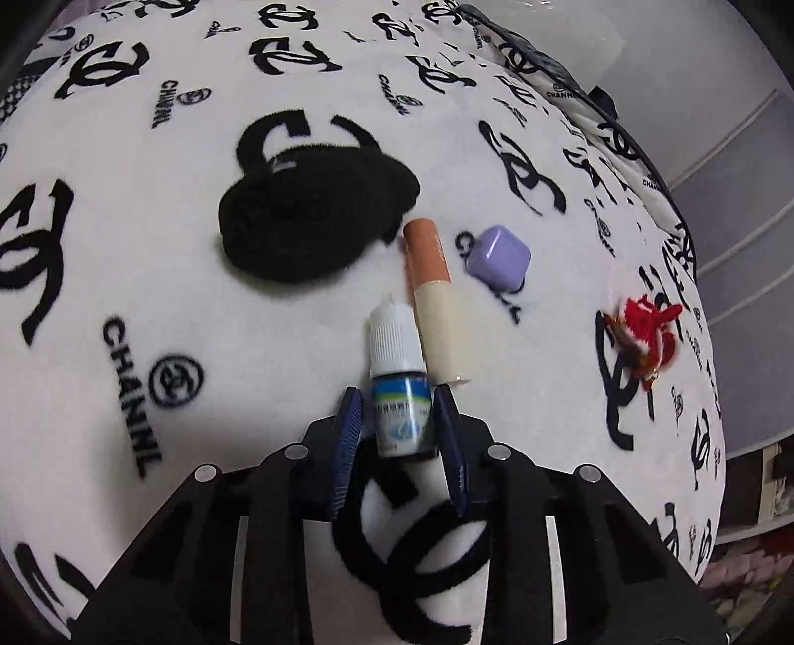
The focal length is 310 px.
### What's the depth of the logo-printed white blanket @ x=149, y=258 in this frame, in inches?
Somewhere near 3.8 in.

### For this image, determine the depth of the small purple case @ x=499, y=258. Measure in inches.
The small purple case @ x=499, y=258 sits about 6.1 in away.

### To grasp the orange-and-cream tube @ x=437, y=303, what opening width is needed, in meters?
Just about 0.019 m.

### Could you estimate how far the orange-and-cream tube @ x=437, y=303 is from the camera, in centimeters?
Somewhere near 13.1 cm.

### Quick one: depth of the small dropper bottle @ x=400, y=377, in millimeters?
Approximately 111 mm.

